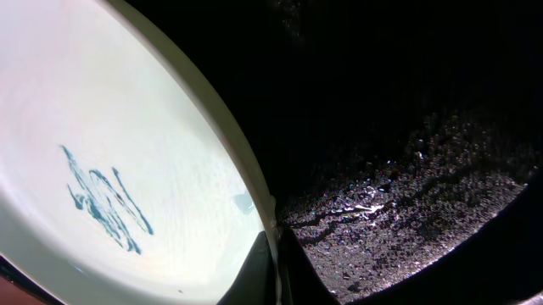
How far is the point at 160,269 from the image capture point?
5.34 inches

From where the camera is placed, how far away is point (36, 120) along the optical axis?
112mm

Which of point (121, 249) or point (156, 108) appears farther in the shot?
point (121, 249)

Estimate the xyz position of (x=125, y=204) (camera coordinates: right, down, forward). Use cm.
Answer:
(-6.2, 2.3, 11.9)

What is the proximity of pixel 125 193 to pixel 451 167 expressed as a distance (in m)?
0.12

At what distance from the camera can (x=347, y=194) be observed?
0.10 metres

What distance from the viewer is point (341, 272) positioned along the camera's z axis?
0.11m

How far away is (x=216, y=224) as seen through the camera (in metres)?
0.11

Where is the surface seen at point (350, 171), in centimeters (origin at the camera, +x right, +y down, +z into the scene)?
(2.7, 0.7, 9.2)

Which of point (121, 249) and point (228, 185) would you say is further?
point (121, 249)

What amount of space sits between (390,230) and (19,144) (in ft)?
0.53

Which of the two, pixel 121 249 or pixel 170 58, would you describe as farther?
pixel 121 249

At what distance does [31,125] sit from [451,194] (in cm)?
16.1

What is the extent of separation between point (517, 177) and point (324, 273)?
76 mm

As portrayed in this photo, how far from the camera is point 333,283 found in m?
0.12

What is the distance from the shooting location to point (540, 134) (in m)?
0.07

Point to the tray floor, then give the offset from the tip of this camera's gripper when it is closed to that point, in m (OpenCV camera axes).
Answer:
(407, 169), offset (0.044, -0.029, -0.009)

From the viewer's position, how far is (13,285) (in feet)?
0.59

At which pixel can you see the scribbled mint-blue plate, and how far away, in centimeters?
(110, 161), 11.0 centimeters
